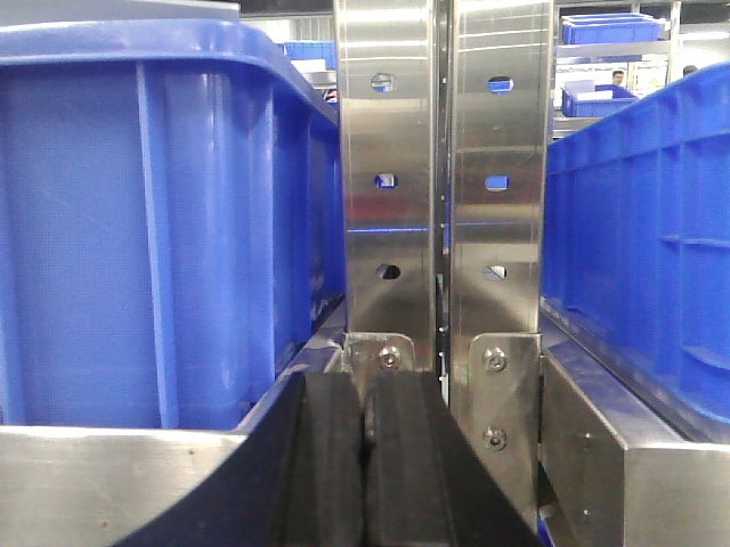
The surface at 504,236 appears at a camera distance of 30.1 centimeters.
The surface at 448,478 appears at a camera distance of 7.8 centimeters.
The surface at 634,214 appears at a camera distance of 34.6 centimeters.
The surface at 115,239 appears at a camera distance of 22.8 centimeters.
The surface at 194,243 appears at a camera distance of 22.8 centimeters.
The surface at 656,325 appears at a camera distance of 31.7 centimeters.
